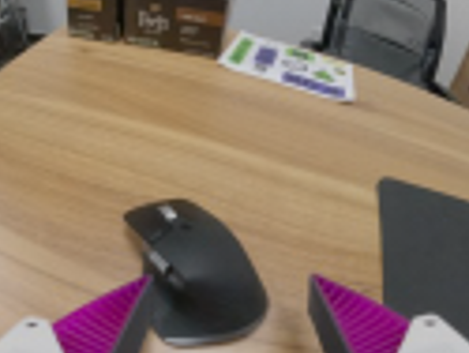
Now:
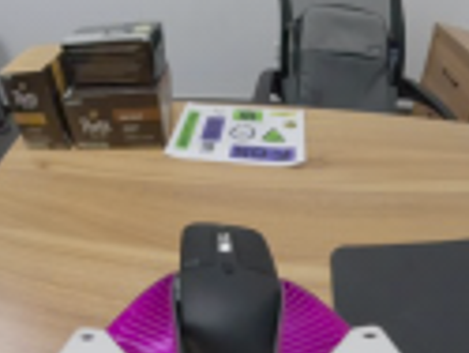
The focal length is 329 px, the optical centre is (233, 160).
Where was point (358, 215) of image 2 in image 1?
[401, 158]
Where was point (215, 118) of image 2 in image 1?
[268, 49]
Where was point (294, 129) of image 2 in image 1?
[343, 75]
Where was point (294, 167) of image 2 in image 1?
[343, 102]
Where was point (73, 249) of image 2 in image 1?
[105, 123]
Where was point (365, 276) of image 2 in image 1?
[409, 209]
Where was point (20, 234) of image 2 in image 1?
[46, 103]
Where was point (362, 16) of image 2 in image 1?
[408, 11]
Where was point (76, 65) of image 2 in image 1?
out of view
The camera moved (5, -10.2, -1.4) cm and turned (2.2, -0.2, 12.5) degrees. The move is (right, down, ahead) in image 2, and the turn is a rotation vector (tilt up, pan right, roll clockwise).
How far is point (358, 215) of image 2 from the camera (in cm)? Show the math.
Match in image 1: (401, 158)
Lens distortion: too large to triangulate
Depth ≈ 38.2 cm
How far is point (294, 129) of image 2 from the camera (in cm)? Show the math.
Match in image 1: (343, 75)
Lens distortion: too large to triangulate
Depth ≈ 51.1 cm
